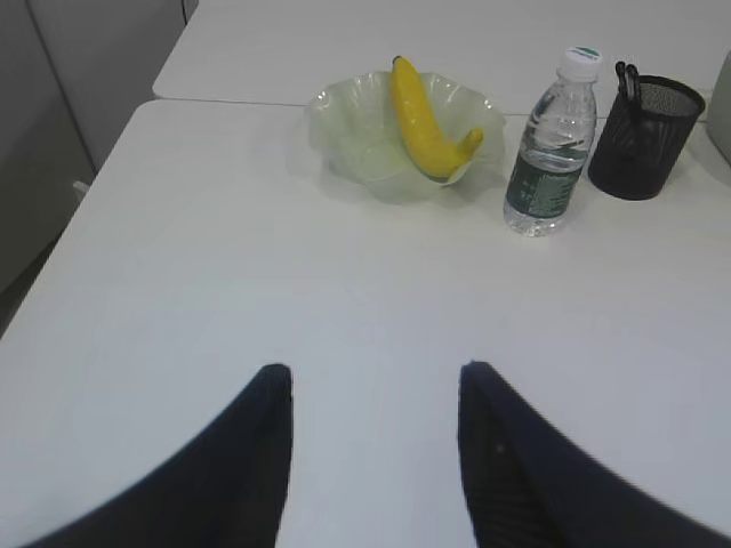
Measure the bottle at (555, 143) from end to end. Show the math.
Physical size ≈ 17.7 cm
Edges: (525, 234), (587, 48)
Size in the image = √((587 - 525)² + (234 - 48)²) = 196 px
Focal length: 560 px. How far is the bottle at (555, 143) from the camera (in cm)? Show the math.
Distance = focal length · physical size / size in the image = 560 · 17.7 / 196 = 50.6 cm
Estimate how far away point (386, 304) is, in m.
0.487
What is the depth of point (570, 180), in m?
0.513
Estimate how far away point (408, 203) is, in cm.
58.6
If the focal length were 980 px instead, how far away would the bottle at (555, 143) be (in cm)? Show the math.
Distance = focal length · physical size / size in the image = 980 · 17.7 / 196 = 88.5 cm
